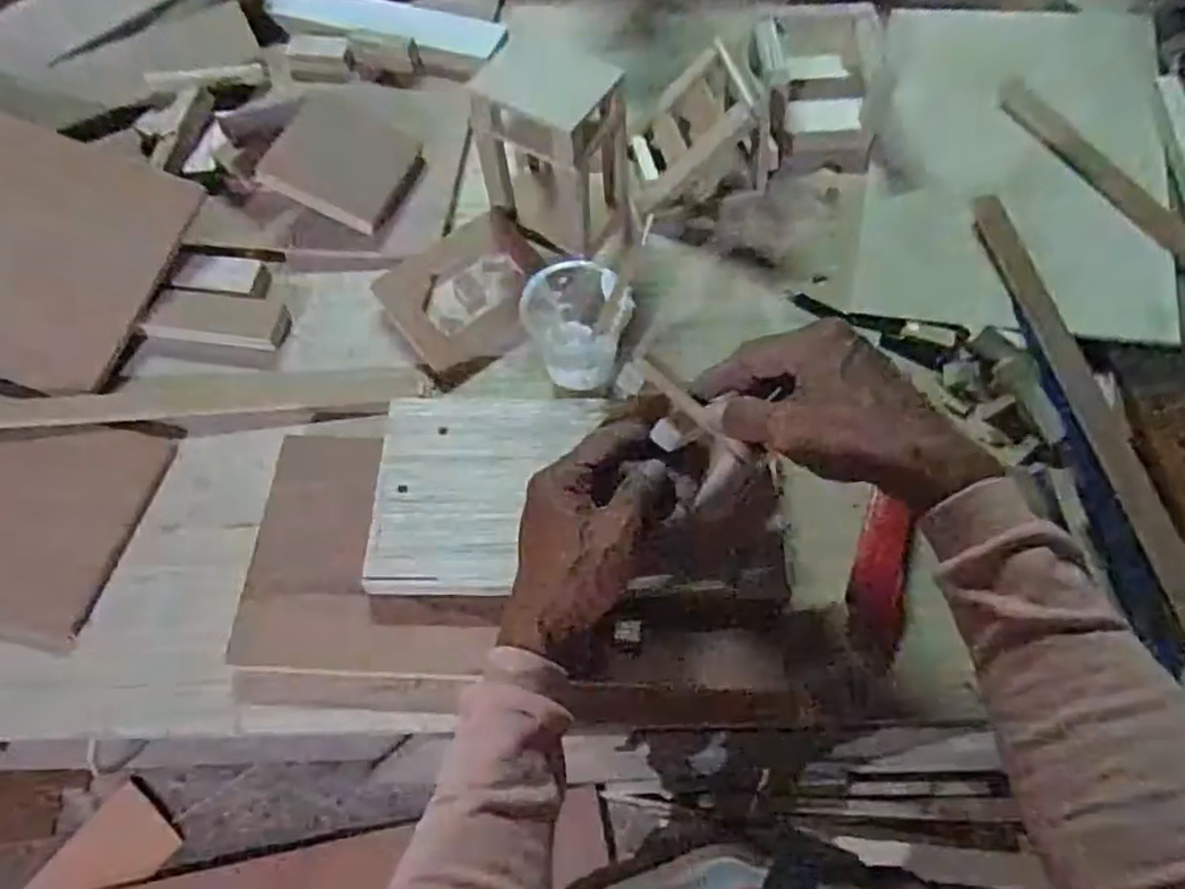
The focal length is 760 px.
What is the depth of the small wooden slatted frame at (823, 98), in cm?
66.3
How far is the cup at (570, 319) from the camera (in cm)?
53.6
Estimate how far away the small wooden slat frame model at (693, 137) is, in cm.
61.6
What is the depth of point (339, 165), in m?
0.629
